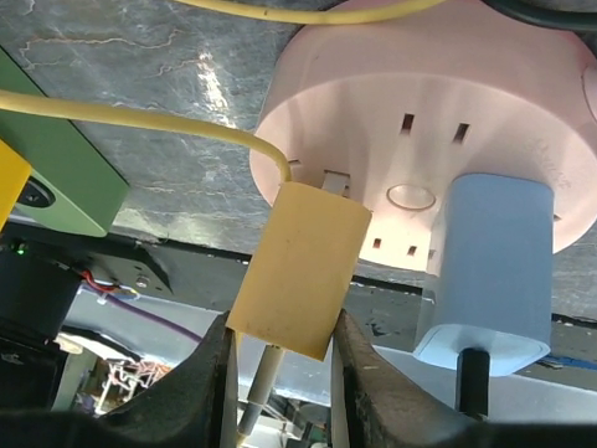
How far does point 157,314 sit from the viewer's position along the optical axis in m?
0.464

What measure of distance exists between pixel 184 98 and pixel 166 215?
0.111 metres

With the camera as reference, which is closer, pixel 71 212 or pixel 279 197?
pixel 279 197

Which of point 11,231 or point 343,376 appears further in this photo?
point 11,231

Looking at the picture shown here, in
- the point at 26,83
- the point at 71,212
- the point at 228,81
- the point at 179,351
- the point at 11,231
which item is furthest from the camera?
the point at 179,351

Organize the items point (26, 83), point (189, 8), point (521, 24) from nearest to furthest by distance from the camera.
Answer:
point (521, 24)
point (189, 8)
point (26, 83)

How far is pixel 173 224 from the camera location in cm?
28.5

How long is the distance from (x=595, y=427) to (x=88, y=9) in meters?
0.165

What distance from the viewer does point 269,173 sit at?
152 mm

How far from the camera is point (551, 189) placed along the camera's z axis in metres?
0.122

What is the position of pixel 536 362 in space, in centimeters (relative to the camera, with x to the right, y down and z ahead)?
(16.0, 9.4, 32.1)

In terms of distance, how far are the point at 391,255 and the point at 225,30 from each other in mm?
92

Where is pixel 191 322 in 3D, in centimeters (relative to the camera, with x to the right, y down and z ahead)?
(-10.2, 9.3, 45.7)

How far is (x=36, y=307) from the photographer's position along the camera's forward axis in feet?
1.116

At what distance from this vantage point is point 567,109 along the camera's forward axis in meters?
0.108

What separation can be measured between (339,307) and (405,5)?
7.3cm

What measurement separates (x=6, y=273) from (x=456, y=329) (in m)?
0.334

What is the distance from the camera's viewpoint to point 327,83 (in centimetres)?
11.4

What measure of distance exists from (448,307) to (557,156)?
4.3 centimetres

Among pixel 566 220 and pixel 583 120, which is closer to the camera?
pixel 583 120

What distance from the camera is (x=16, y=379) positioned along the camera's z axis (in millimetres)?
306

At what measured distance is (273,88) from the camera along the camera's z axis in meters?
0.132

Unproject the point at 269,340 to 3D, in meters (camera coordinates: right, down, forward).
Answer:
(-0.007, 0.029, 0.121)
